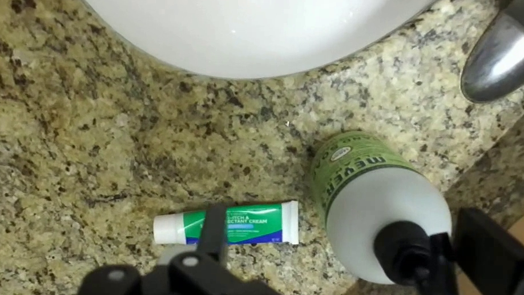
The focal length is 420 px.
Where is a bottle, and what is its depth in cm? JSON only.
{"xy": [385, 209], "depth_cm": 20.4}
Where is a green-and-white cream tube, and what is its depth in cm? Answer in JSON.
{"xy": [257, 224], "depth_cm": 33.7}
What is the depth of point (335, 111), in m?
0.322
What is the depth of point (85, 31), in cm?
30.3
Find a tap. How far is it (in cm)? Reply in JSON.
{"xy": [505, 58], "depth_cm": 30.2}
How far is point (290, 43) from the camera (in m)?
0.314
